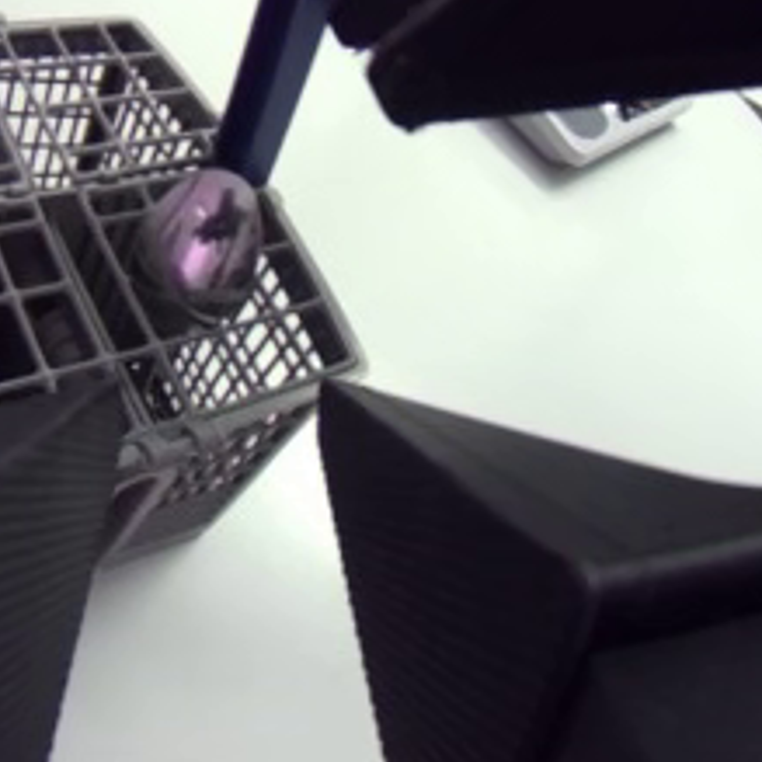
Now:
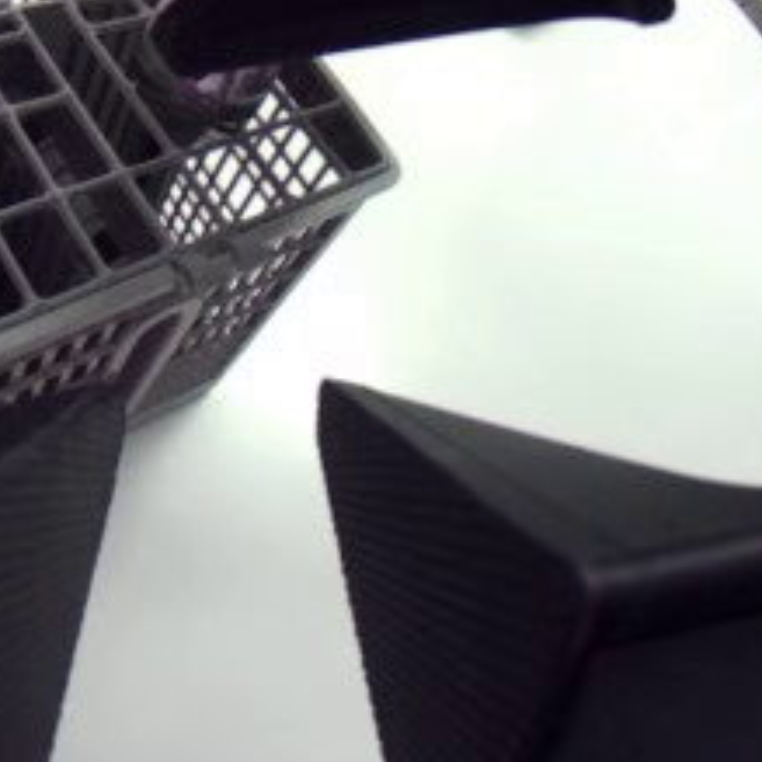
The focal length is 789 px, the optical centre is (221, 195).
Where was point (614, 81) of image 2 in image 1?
[651, 235]
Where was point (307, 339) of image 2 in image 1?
[305, 488]
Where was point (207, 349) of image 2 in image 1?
[192, 501]
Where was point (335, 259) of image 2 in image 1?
hidden
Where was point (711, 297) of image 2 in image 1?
[722, 456]
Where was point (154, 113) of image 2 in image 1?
[144, 307]
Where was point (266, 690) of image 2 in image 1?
out of view
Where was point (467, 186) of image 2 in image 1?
[482, 346]
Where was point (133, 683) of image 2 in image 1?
out of view
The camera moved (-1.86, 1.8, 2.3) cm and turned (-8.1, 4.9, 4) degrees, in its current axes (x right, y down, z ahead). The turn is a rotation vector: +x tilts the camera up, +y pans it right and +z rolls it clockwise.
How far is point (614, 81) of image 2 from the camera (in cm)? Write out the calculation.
Same point in image 1: (651, 235)
Lens distortion: too large to triangulate
Estimated depth ≈ 51.2 cm
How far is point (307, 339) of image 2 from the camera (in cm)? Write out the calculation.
Same point in image 1: (305, 488)
Lens distortion: too large to triangulate
Estimated depth ≈ 28.9 cm
